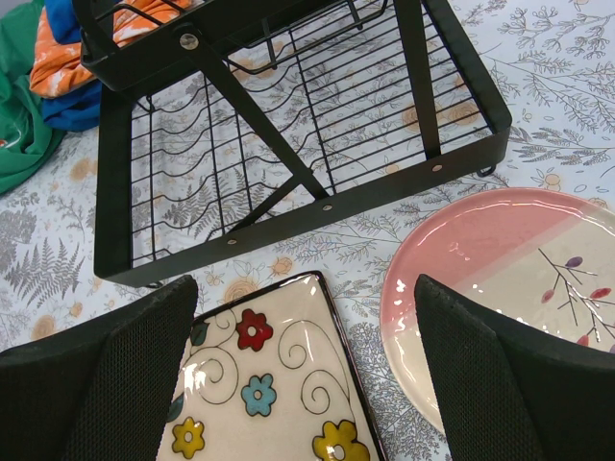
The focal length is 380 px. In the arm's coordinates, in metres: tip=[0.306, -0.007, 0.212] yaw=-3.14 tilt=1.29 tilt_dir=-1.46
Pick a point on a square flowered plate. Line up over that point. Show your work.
Square flowered plate: pixel (267, 389)
Spot straight below the gripper: (386, 340)
Error right in the picture ≈ -0.110 m
Error up in the picture ≈ -0.038 m
Picture right, in the arm's axes = (cos(yaw), sin(yaw)) = (cos(-3.14), sin(-3.14)) = (-1.000, -0.002)
Picture up, in the arm's axes = (-sin(yaw), cos(yaw)) = (0.002, -1.000)
Move = error right × picture right + error up × picture up = -0.110 × (-1.000, -0.002) + (-0.038) × (0.002, -1.000) = (0.110, 0.038) m
Target = tip + move = (0.306, -0.007) + (0.110, 0.038) = (0.416, 0.031) m
Distance to move = √(0.110² + 0.038²) = 0.116 m
Lined up already (within 0.02 m)? 0.116 ≥ 0.02, so no
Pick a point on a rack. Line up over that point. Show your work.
Rack: pixel (302, 127)
Spot straight below the gripper: (386, 340)
Error right in the picture ≈ -0.079 m
Error up in the picture ≈ 0.241 m
Picture right, in the arm's axes = (cos(yaw), sin(yaw)) = (cos(-3.14), sin(-3.14)) = (-1.000, -0.002)
Picture up, in the arm's axes = (-sin(yaw), cos(yaw)) = (0.002, -1.000)
Move = error right × picture right + error up × picture up = -0.079 × (-1.000, -0.002) + 0.241 × (0.002, -1.000) = (0.079, -0.241) m
Target = tip + move = (0.306, -0.007) + (0.079, -0.241) = (0.385, -0.248) m
Distance to move = √(0.079² + (-0.241)²) = 0.254 m
Lined up already (within 0.02 m)? 0.254 ≥ 0.02, so no
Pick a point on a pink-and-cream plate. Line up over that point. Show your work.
Pink-and-cream plate: pixel (528, 254)
Spot straight below the gripper: (386, 340)
Error right in the picture ≈ 0.117 m
Error up in the picture ≈ 0.062 m
Picture right, in the arm's axes = (cos(yaw), sin(yaw)) = (cos(-3.14), sin(-3.14)) = (-1.000, -0.002)
Picture up, in the arm's axes = (-sin(yaw), cos(yaw)) = (0.002, -1.000)
Move = error right × picture right + error up × picture up = 0.117 × (-1.000, -0.002) + 0.062 × (0.002, -1.000) = (-0.117, -0.062) m
Target = tip + move = (0.306, -0.007) + (-0.117, -0.062) = (0.189, -0.069) m
Distance to move = √((-0.117)² + (-0.062)²) = 0.132 m
Lined up already (within 0.02 m)? 0.132 ≥ 0.02, so no
